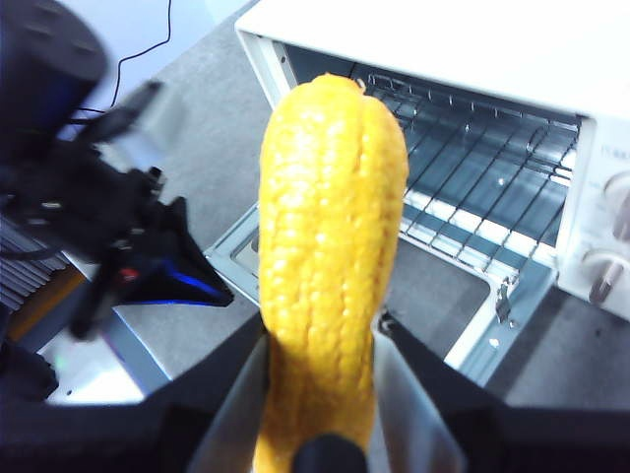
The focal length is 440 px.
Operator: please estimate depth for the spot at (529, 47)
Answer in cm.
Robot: The camera is 26.2 centimetres from the spot at (529, 47).
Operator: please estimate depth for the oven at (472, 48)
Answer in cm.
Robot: The camera is 27.6 centimetres from the oven at (472, 48).
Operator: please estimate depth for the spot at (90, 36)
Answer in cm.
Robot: The camera is 24.2 centimetres from the spot at (90, 36).
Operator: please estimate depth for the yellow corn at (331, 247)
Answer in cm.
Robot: The camera is 10.8 centimetres from the yellow corn at (331, 247).
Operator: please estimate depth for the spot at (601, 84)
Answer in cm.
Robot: The camera is 23.0 centimetres from the spot at (601, 84).
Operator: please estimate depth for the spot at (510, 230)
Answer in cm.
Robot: The camera is 37.3 centimetres from the spot at (510, 230).
